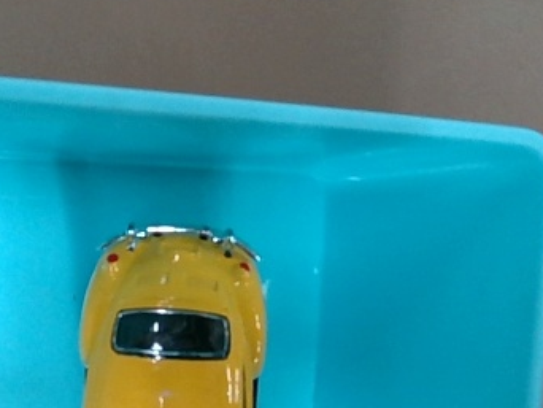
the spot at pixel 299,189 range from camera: 24.3 centimetres.
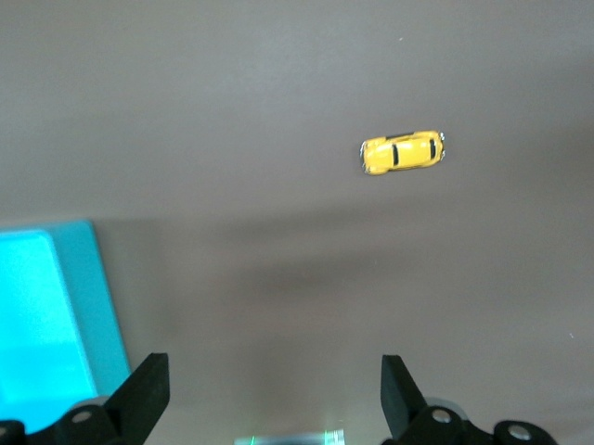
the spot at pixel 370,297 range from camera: 55.2 centimetres.
